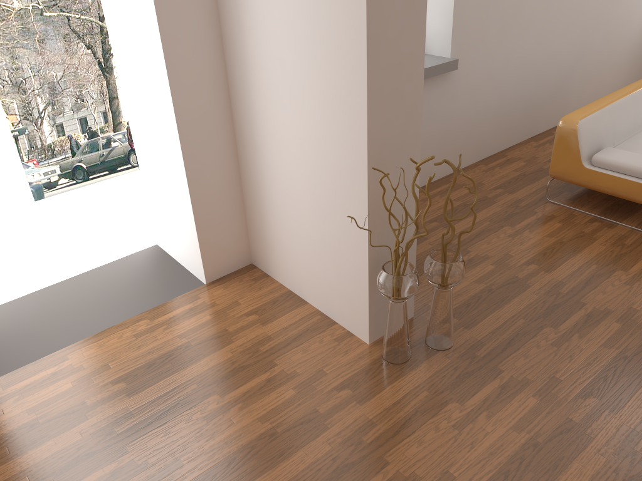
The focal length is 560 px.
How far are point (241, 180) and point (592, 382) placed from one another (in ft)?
7.24

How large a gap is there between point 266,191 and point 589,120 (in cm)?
244

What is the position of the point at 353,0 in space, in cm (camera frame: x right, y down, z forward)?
(13, -93, 216)

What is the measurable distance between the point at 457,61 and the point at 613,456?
2.98 metres

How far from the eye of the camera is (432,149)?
454 centimetres

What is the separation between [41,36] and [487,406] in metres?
4.16

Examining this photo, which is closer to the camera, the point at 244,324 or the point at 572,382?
the point at 572,382

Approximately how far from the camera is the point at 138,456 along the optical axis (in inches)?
94.9

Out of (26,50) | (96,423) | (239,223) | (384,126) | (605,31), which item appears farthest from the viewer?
(605,31)

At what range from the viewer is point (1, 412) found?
267cm

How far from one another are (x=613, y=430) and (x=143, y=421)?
209cm

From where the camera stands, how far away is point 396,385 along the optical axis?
270 centimetres

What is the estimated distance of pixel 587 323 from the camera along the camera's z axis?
9.92ft

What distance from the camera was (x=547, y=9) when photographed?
16.0 feet

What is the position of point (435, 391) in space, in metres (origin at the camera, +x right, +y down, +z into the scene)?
(0.55, 0.72, 2.65)

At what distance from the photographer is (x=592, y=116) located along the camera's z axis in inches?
158

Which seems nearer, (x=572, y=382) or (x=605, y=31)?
(x=572, y=382)

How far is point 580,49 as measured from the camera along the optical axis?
5478 millimetres

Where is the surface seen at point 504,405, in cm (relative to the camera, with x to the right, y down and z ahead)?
(84, 76, 255)

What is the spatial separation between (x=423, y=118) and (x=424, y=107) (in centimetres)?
8

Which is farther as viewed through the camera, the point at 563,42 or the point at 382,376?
the point at 563,42

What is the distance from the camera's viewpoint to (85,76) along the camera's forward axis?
464cm

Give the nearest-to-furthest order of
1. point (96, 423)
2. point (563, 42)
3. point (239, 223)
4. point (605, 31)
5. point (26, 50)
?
point (96, 423) → point (239, 223) → point (26, 50) → point (563, 42) → point (605, 31)
